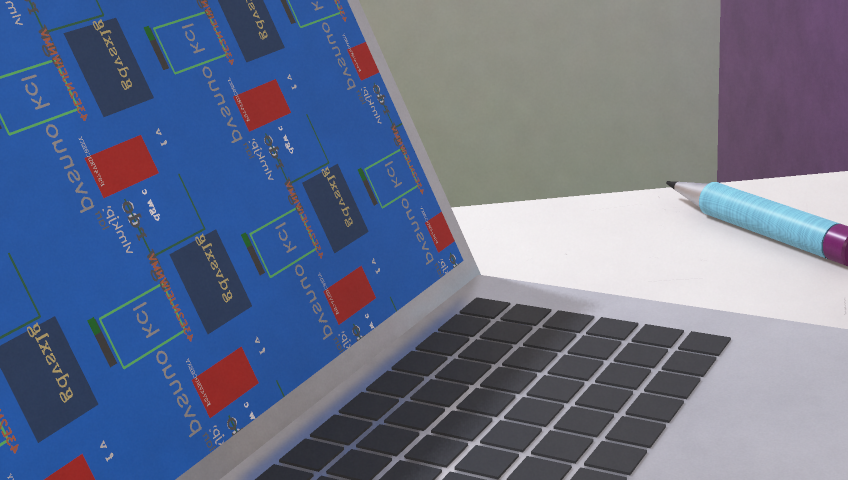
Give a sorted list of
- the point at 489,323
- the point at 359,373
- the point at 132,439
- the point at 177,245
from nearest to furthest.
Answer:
the point at 132,439, the point at 177,245, the point at 359,373, the point at 489,323

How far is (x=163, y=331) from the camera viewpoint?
17.32 inches

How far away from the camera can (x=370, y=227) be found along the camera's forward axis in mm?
544

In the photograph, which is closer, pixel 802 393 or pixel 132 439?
pixel 132 439

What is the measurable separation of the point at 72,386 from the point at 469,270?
22.9 cm

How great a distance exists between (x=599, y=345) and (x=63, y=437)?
0.215 metres

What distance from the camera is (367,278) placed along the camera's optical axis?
0.533 m

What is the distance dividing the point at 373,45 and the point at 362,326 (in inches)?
5.23

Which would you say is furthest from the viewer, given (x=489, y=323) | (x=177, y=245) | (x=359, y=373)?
(x=489, y=323)

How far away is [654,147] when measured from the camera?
2970 mm

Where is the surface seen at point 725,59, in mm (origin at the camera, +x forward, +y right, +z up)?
(2233, 505, 302)

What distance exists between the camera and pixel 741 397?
0.475 m

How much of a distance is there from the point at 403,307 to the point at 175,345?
0.423 feet

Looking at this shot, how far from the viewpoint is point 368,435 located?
0.463 metres

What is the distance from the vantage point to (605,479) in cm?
42.6

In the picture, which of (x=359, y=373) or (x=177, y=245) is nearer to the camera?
(x=177, y=245)

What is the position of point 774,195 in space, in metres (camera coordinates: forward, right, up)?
(0.710, 0.187, 0.024)

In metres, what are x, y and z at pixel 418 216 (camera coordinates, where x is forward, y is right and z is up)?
(0.573, -0.002, 0.010)

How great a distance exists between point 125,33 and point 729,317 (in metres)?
0.261

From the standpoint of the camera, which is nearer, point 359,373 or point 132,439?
point 132,439

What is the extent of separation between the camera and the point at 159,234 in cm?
45.0

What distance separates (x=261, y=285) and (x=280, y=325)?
0.016m

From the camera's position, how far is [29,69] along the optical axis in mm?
425
